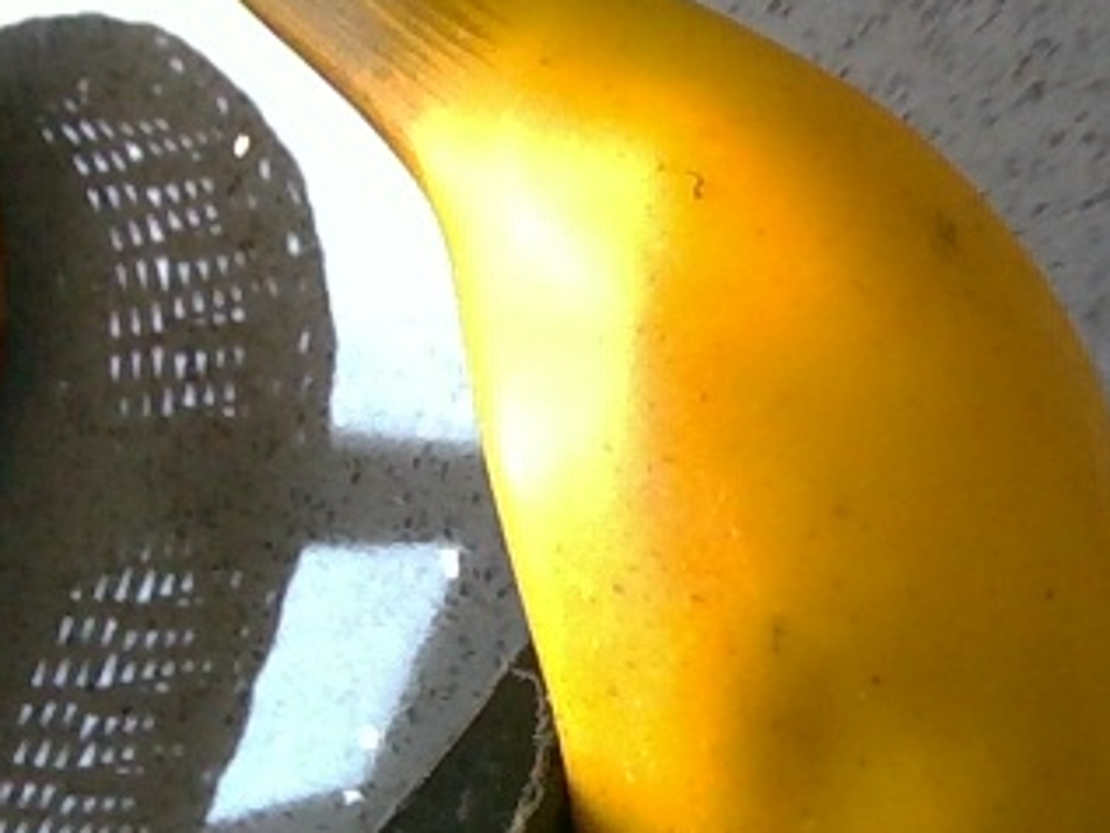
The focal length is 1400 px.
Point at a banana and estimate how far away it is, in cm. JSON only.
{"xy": [835, 561], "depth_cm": 7.1}
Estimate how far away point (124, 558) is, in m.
0.303
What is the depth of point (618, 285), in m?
0.076
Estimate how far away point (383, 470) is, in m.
0.275
